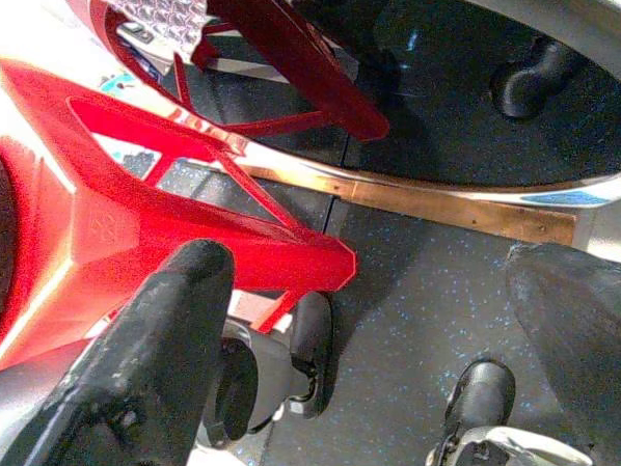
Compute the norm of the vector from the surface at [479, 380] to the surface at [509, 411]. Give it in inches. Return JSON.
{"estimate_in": 2}
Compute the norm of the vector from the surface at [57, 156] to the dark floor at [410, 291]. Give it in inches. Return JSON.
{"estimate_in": 19}
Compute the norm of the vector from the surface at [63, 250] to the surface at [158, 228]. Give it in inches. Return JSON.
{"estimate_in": 3}
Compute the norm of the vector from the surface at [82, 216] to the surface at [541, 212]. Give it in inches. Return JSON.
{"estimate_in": 24}
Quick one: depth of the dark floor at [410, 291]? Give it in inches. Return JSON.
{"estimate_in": 25}
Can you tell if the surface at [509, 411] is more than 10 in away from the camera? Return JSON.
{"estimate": true}
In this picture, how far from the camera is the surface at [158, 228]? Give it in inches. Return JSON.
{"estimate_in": 14}
